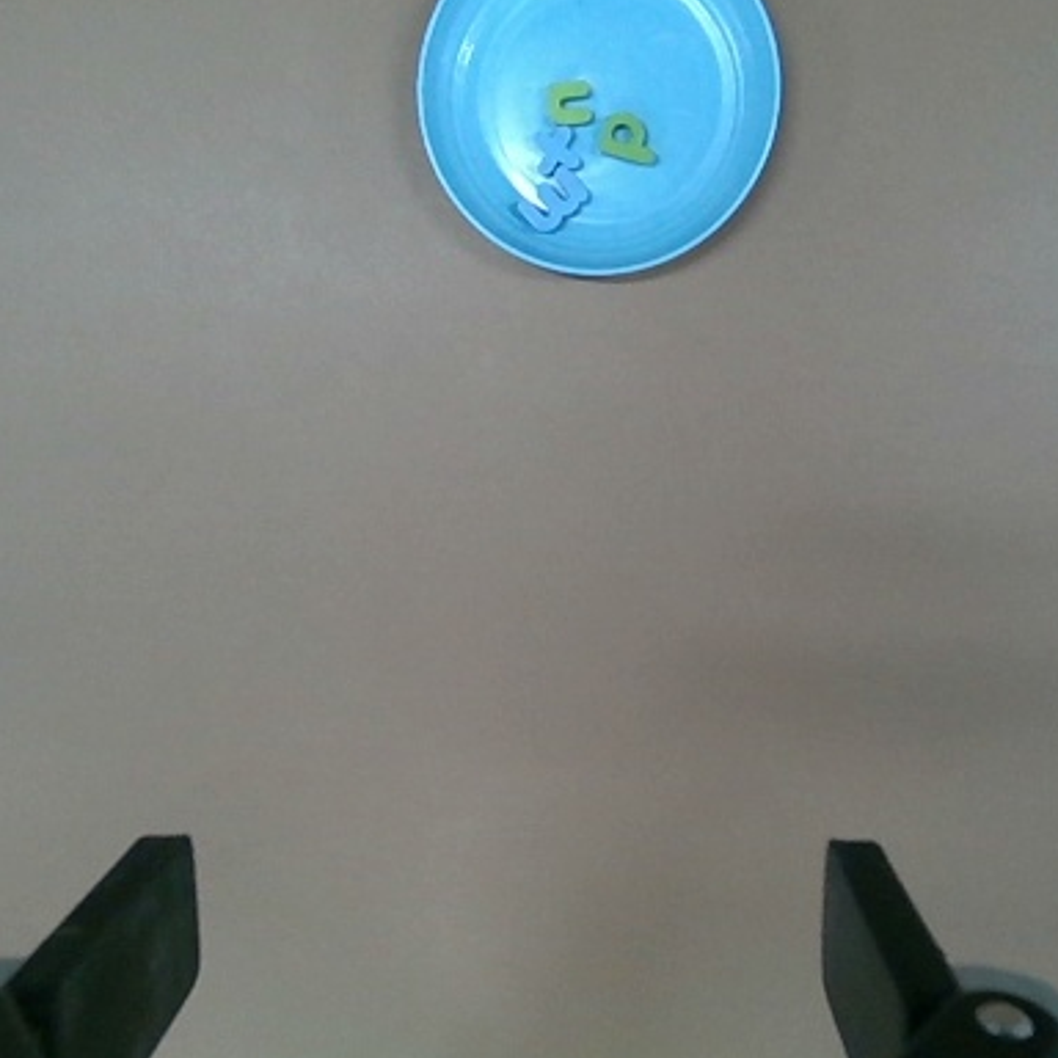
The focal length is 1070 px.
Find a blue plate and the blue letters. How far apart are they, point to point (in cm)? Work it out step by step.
Blue plate: at (599, 89), depth ≈ 60.1 cm
Blue letters: at (552, 185), depth ≈ 60.6 cm
Gap in the image plane ≈ 5.9 cm
Depth gap = 60.6 - 60.1 = 0.5 cm
Straight-line distance = √(gap in the image plane² + depth gap²) = √(5.9² + 0.5²) = 5.9 cm
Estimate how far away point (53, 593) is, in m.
0.654
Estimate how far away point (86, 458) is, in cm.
64.3
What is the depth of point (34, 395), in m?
0.639
